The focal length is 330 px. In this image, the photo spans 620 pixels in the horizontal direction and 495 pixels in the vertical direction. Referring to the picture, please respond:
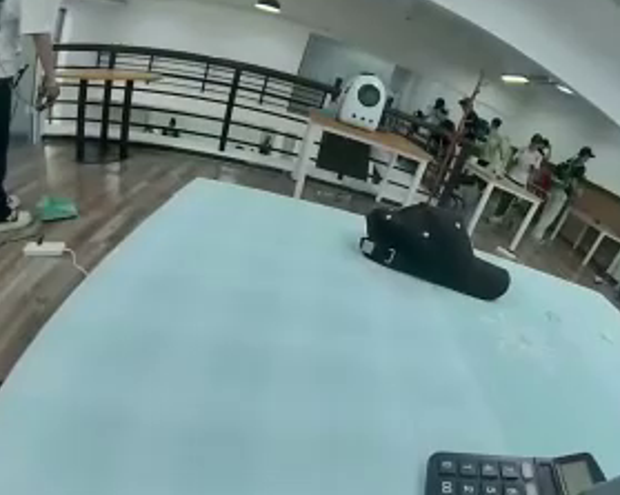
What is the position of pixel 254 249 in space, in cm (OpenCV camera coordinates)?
(-8.1, 0.2, 52.8)

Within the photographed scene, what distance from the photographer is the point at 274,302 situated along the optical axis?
1.354ft

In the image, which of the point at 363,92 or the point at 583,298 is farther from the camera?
the point at 363,92

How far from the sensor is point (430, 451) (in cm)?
23.8

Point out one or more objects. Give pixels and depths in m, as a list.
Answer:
- cap (436, 254): 0.531 m
- calculator (501, 482): 0.184 m

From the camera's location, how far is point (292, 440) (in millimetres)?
243

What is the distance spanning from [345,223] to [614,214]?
591.2cm

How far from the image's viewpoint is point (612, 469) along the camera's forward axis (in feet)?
0.679

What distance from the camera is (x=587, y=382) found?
0.353 meters

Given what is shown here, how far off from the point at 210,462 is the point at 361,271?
368 millimetres

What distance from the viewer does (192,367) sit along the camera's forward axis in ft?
0.989

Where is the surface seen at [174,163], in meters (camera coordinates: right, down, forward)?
(-1.254, -0.790, 3.362)

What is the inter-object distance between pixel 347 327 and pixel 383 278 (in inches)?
6.17

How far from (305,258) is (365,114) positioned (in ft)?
7.593

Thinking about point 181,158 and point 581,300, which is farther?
point 181,158

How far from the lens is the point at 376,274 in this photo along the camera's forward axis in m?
0.537

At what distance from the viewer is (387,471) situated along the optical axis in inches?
8.66
